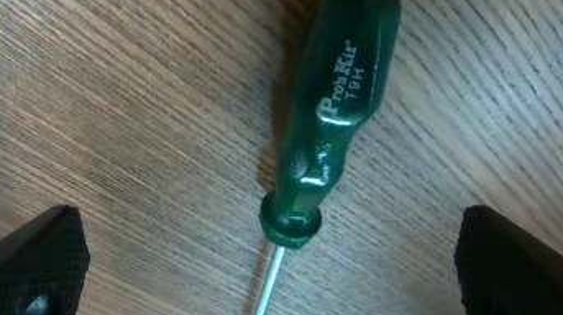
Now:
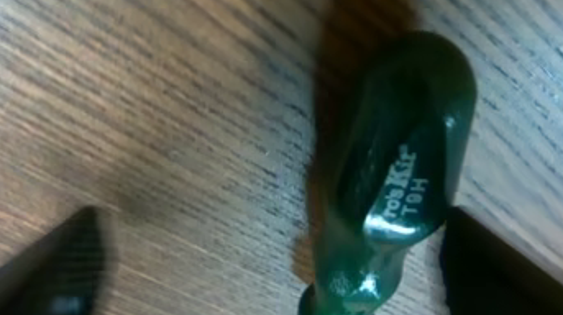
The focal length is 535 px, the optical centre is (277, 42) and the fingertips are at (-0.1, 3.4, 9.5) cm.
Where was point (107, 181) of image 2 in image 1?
[116, 85]
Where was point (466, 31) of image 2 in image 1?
out of view
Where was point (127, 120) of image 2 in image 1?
[139, 32]
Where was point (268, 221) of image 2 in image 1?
[241, 131]
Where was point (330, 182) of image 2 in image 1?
[294, 86]
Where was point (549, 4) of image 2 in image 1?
out of view
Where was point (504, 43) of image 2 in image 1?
out of view
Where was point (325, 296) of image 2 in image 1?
[284, 184]
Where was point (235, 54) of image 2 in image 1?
out of view
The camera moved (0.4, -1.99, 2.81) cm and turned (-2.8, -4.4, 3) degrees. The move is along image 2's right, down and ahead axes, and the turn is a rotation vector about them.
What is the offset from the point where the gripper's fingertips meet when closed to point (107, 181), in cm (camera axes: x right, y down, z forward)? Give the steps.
Same point in image 1: (116, 85)
Lens distortion: small
Corrected for the turn = (116, 85) rotated by (2.8, 4.4, -3) degrees = (162, 65)
Disparity in y = 65 − 181 = -116 px
Pixels from centre = 65 − 42 = 23 px
Depth = (focal length × move down − pixels from centre × move ahead) ÷ disparity = (535 × (-1.99) − 23 × 2.81) ÷ (-116) = (-1064.65 − 64.63) ÷ (-116) = -1129.28 ÷ (-116) = 9.7 cm
Right of the camera = (x − centre x) × depth ÷ focal length = (107 − 277) × 9.7 ÷ 535 = -3.1 cm
Down from the camera = (y − centre y) × depth ÷ focal length = (181 − 42) × 9.7 ÷ 535 = 2.5 cm
From the fingertips = (right, down, depth) − fingertips = (-3.1, 2.5, 9.7) − (-0.1, 3.4, 9.5) = (-3.0, -0.9, 0.2) cm
Between the fingers? maybe
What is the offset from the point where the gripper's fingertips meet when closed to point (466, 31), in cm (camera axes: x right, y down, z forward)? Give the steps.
Same point in image 1: out of view, so can't triangulate
Depth ≈ 8.4 cm
Right of the camera = (x − centre x) × depth ÷ focal length = (466 − 277) × 8.4 ÷ 535 = 3.0 cm
Down from the camera = (y − centre y) × depth ÷ focal length = (31 − 42) × 8.4 ÷ 535 = -0.2 cm
From the fingertips = (right, down, depth) − fingertips = (3.0, -0.2, 8.4) − (-0.1, 3.4, 9.5) = (3.1, -3.6, -1.1) cm
Between the fingers? no
